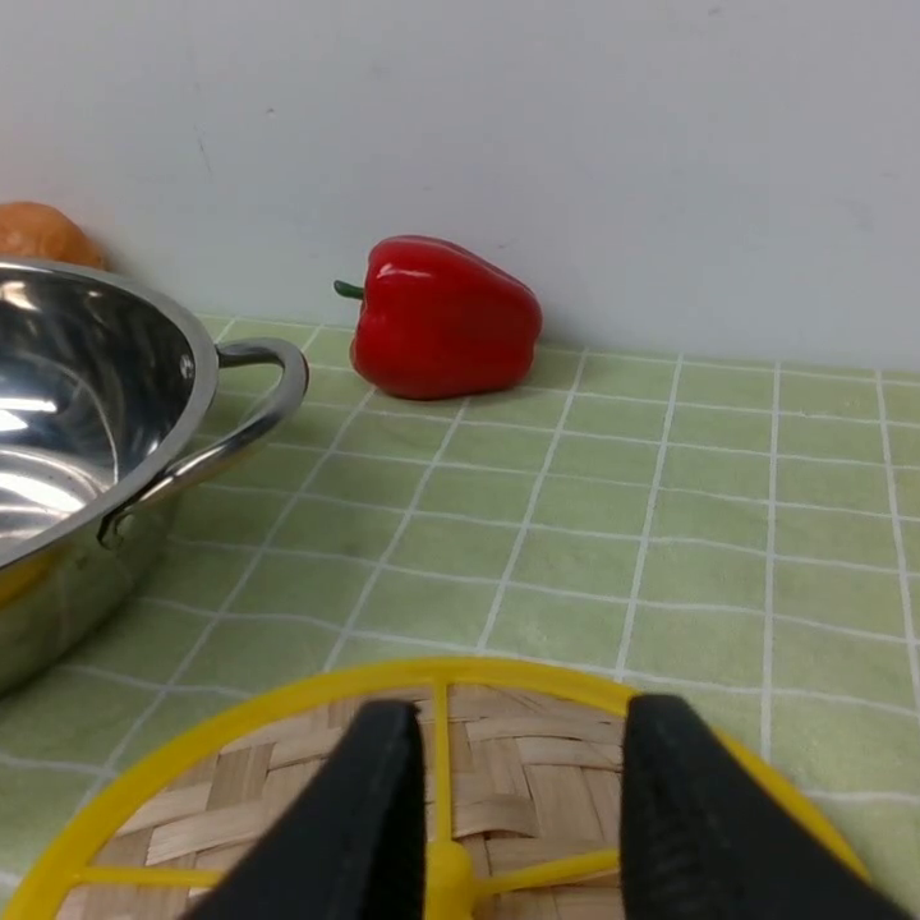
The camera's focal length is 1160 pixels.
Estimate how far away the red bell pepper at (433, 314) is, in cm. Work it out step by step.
Actual span ≈ 8.3 cm
Endpoints: (356, 327), (535, 299)
Span in the image = √((535 − 356)² + (327 − 299)²) = 181 px
Depth = focal length × actual span / span in the image = 1160 × 8.3 / 181 = 53.2 cm
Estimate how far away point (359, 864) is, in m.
0.08
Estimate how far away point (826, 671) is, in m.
0.37
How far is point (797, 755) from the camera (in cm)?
34.0
